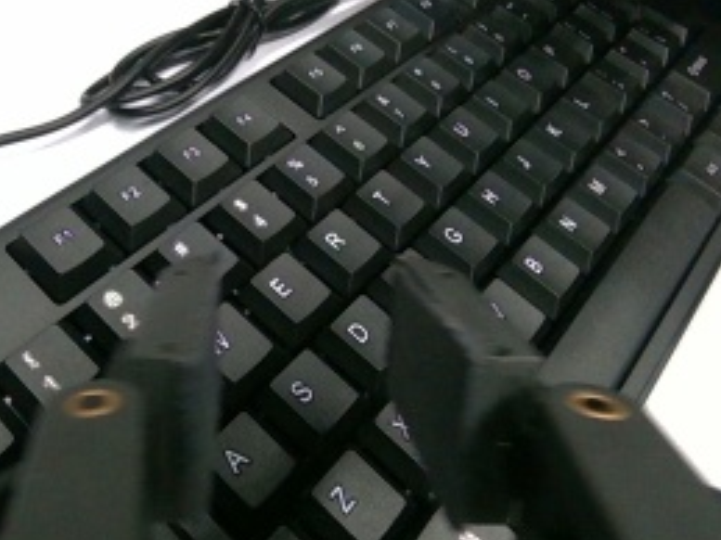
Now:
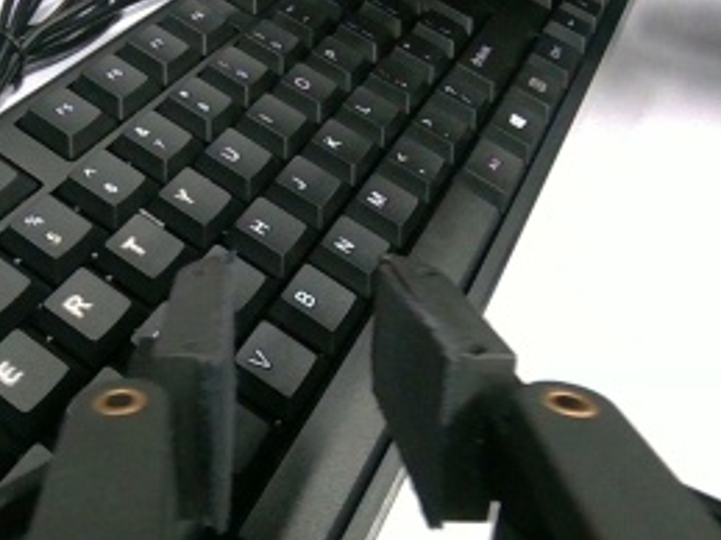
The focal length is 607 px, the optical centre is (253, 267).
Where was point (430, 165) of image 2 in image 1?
[647, 162]
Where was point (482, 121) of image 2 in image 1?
[698, 127]
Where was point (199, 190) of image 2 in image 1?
[435, 157]
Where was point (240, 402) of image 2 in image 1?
hidden
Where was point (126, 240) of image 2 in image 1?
[374, 192]
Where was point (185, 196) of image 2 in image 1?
[423, 161]
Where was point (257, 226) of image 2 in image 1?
[488, 196]
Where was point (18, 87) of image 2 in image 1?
[252, 55]
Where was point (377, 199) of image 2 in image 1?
[597, 186]
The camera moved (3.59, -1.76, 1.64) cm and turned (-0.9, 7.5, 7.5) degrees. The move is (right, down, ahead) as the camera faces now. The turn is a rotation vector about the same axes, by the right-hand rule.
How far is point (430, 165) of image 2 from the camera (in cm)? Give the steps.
In image 1: (647, 162)
Lens distortion: small
Without the rotation = (647, 162) rotated by (0.9, -7.5, -7.5) degrees = (528, 118)
Shift in x = 528 − 430 = 98 px
Pixels from centre = 528 − 253 = 275 px
Depth = (focal length × move right − pixels from centre × move ahead) / shift = (607 × 3.59 − 275 × 1.64) / 98 = (2179.13 − 451) / 98 = 1728.13 / 98 = 17.6 cm
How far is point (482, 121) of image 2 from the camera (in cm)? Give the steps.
In image 1: (698, 127)
Lens distortion: small
Without the rotation = (698, 127) rotated by (0.9, -7.5, -7.5) degrees = (567, 81)
Shift in x = 567 − 482 = 85 px
Pixels from centre = 567 − 253 = 314 px
Depth = (focal length × move right − pixels from centre × move ahead) / shift = (607 × 3.59 − 314 × 1.64) / 85 = (2179.13 − 514.96) / 85 = 1664.17 / 85 = 19.6 cm
